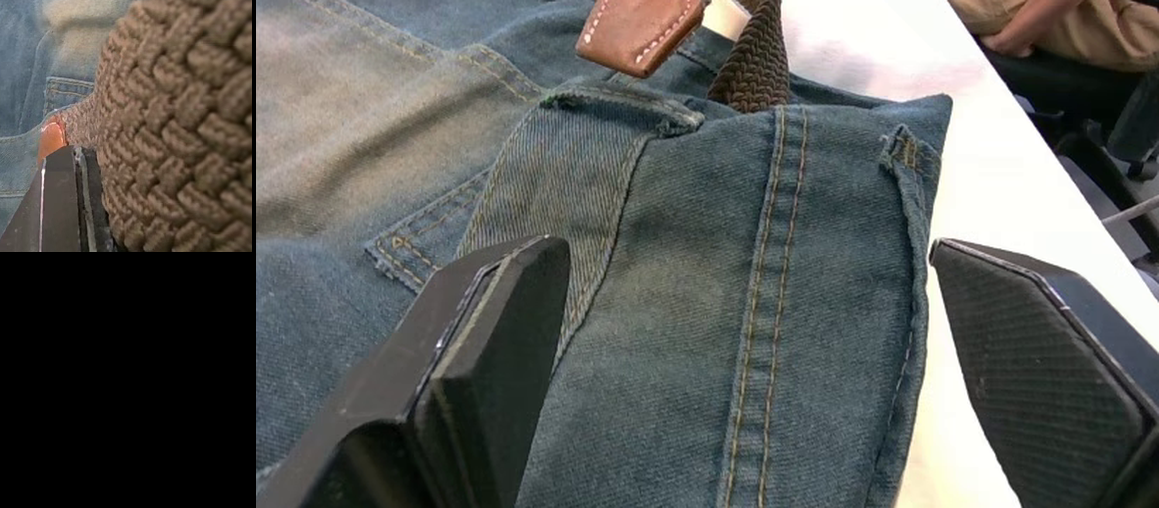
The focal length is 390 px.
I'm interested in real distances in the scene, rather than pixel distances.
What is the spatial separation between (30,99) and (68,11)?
6.3 centimetres

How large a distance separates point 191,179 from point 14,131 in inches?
9.23

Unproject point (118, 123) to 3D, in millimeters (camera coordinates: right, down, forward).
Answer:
(-1, 0, 64)

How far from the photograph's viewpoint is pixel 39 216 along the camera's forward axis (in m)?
0.063

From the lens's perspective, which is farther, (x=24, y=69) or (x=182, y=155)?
(x=24, y=69)

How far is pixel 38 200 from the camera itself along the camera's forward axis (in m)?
0.066

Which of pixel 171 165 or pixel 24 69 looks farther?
pixel 24 69

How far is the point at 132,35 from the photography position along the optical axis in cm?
6.4

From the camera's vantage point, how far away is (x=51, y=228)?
61 millimetres

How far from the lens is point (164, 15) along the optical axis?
6.1cm

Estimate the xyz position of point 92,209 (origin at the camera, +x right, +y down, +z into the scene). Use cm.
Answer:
(-0.6, 1.4, 6.6)

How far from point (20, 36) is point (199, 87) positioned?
0.245 meters

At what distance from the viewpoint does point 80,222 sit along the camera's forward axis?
63mm

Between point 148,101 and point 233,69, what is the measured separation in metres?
0.013

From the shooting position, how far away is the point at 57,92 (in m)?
0.242

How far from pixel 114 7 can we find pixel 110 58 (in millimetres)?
151

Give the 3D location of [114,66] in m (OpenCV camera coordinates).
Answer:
(-0.002, -0.010, 0.068)

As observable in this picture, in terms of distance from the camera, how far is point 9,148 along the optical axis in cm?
25.3

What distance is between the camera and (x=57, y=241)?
0.193 feet
